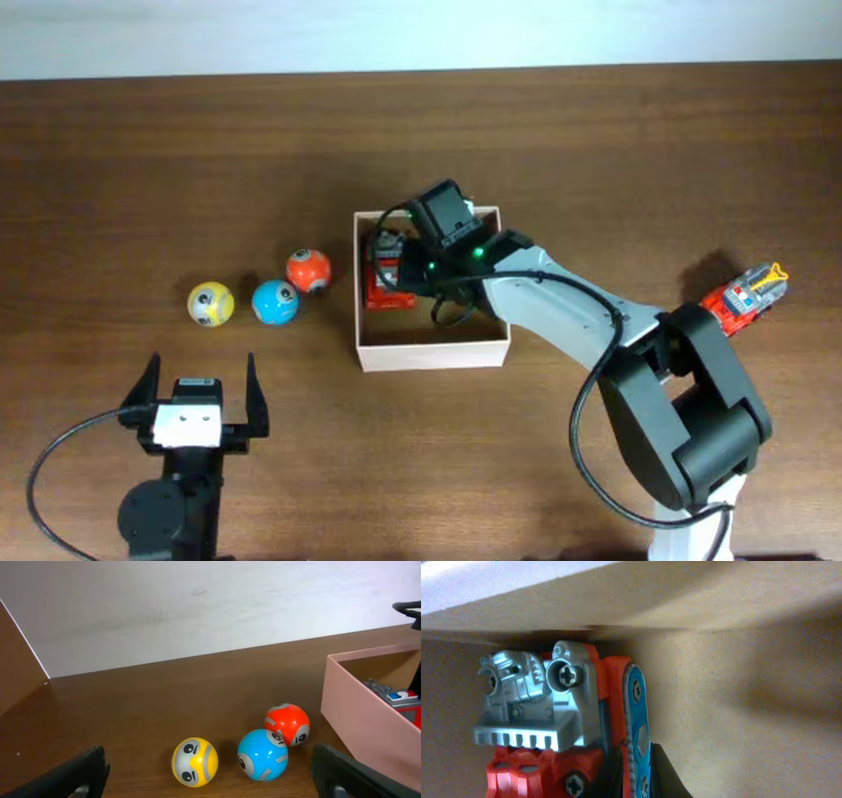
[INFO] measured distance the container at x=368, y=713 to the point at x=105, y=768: 10.2 inches
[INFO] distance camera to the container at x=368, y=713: 9.1 inches
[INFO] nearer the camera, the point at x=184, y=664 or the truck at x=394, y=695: the truck at x=394, y=695
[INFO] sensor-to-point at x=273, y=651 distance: 22.6 inches
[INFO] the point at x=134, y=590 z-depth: 21.6 inches
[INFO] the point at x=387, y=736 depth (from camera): 8.1 inches
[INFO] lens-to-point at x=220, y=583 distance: 21.2 inches
